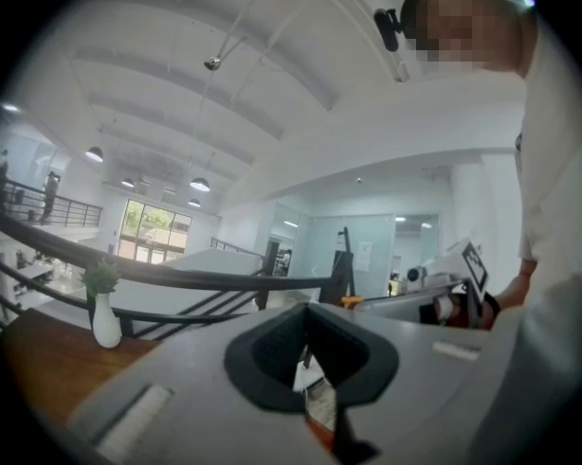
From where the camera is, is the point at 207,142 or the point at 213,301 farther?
the point at 207,142

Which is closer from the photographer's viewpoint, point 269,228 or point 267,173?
point 267,173

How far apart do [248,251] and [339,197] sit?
3094 millimetres

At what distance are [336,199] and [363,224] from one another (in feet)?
4.035

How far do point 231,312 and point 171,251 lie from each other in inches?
254.72

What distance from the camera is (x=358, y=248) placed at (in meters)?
3.420

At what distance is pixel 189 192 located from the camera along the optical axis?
6033mm

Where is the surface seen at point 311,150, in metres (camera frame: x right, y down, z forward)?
(0.330, -1.402, 2.208)

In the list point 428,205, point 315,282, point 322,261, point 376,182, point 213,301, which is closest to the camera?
point 315,282

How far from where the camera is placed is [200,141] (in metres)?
3.538

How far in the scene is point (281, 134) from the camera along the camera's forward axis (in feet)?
11.021

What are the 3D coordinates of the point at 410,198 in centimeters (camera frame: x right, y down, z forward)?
(274.5, -80.2, 261.9)

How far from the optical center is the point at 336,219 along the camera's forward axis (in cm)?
413.2

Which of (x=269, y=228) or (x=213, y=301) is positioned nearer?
(x=213, y=301)

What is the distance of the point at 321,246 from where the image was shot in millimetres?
4344

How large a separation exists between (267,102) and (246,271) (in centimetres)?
349.0

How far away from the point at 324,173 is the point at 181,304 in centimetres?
275.9

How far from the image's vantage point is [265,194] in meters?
3.088

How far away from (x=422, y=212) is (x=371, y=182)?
157.2 centimetres

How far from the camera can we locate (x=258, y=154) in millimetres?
4336

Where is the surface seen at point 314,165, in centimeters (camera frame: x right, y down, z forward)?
(34.8, -104.1, 206.1)

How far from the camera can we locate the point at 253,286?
2.517 feet

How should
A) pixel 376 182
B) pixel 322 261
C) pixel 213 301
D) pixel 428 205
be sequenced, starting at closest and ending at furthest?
pixel 213 301 < pixel 428 205 < pixel 376 182 < pixel 322 261
